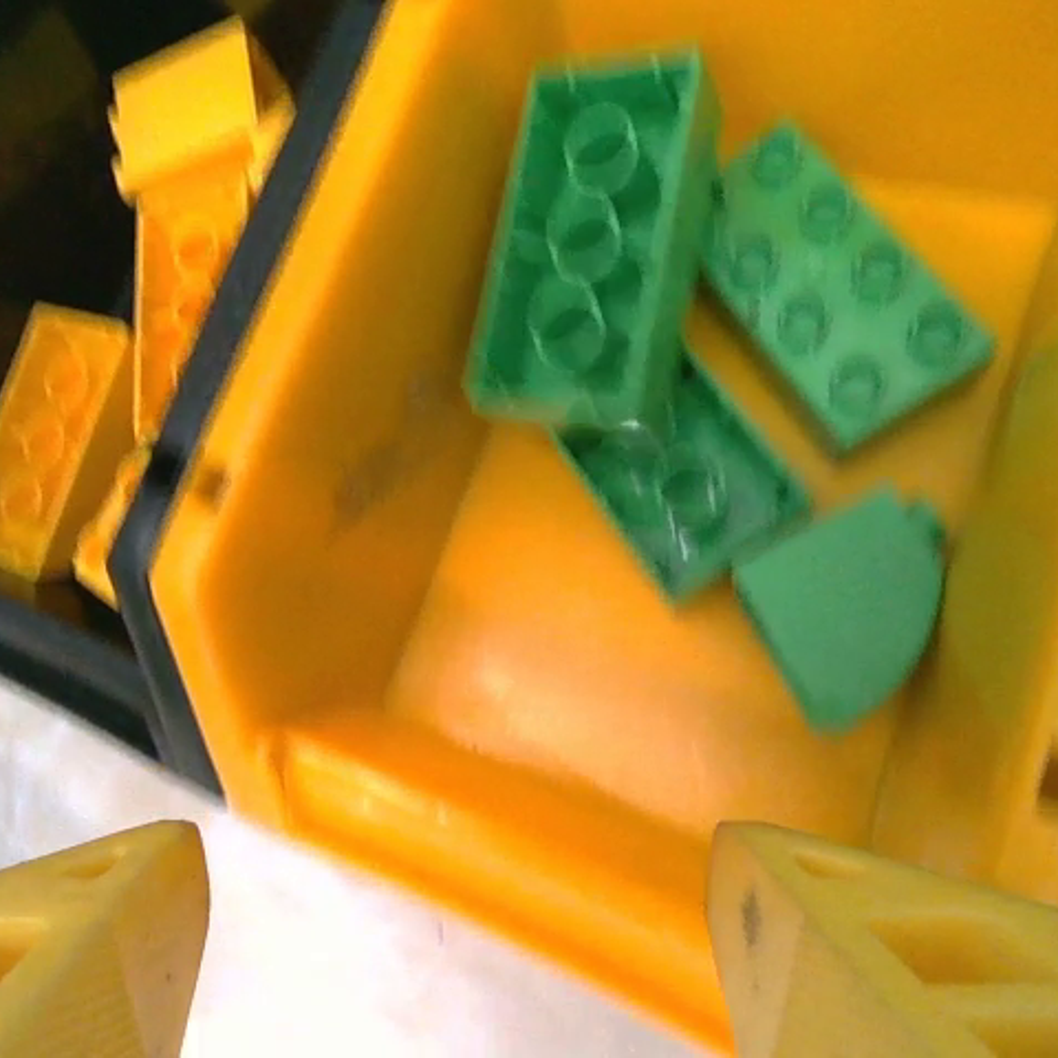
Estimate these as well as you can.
Input: If a scanner read the photo column by column starting from the right, which would it reach first: the green brick located at [840, 307] or the yellow studded plastic brick located at [58, 439]?
Output: The green brick
Input: Suppose someone exchanges the positions of the yellow studded plastic brick located at [58, 439] and the green brick located at [840, 307]; where would the yellow studded plastic brick located at [58, 439] sit relative to the green brick located at [840, 307] in the photo, left or right?
Output: Right
